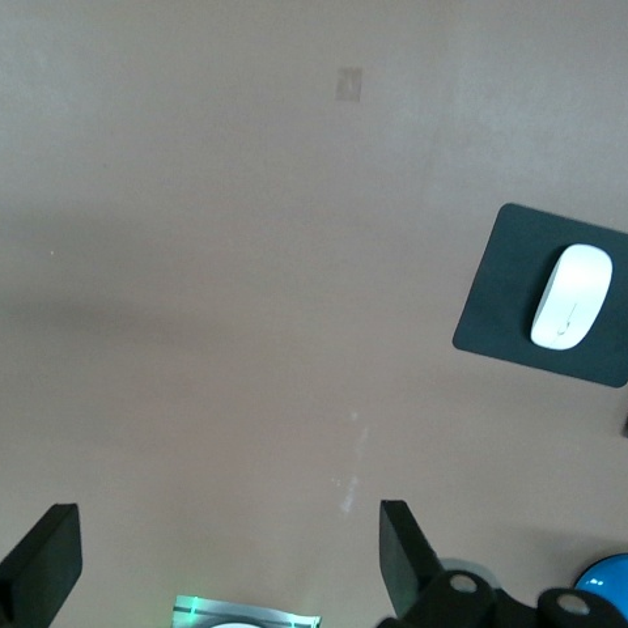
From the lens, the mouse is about 509 mm away.
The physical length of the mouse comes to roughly 111 mm.
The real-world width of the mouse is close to 60 mm.
